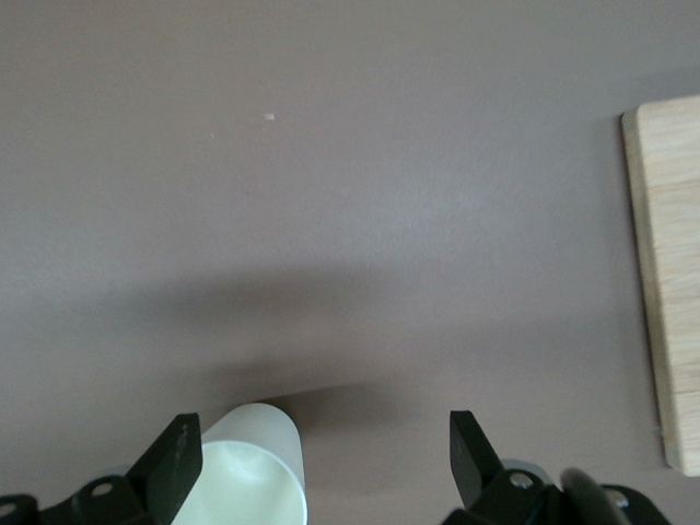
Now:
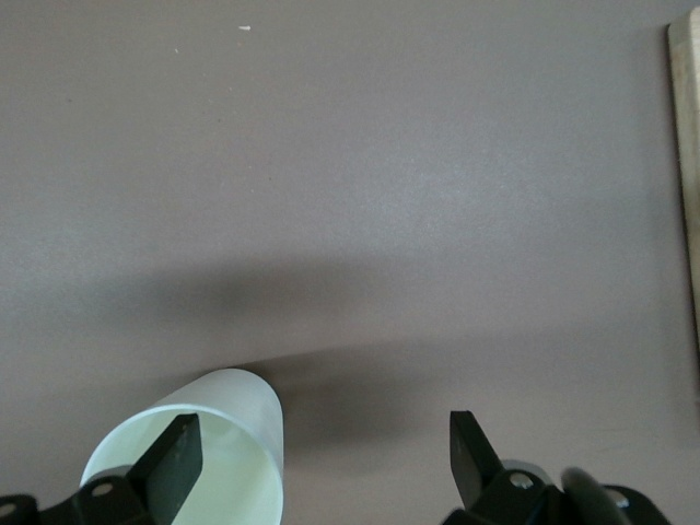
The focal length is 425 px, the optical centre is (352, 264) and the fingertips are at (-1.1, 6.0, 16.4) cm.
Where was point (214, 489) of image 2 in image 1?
[243, 508]
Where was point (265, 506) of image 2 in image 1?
[291, 521]
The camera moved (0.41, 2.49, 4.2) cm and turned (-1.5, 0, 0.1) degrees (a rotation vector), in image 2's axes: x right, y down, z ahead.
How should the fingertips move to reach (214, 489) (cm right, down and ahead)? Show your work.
In image 1: (243, 508)
Lens distortion: small
Without the rotation = (243, 508) rotated by (1.5, 0, -0.1) degrees = (245, 494)
Shift in x = 245 - 214 = 31 px
Pixels from centre = 245 - 352 = -107 px
Depth = (focal length · move right - pixels from centre · move ahead) / shift = (425 · 0.41 - (-107) · 4.2) / 31 = (174.25 - (-449.4)) / 31 = 623.65 / 31 = 20.1 cm
Right of the camera ≈ -6.6 cm
Down from the camera ≈ 10.8 cm
Offset = (right, down, depth) - fingertips = (-6.6, 10.8, 20.1) - (-1.1, 6.0, 16.4) = (-5.5, 4.8, 3.7) cm
Would closing now pinch that exact spot? no
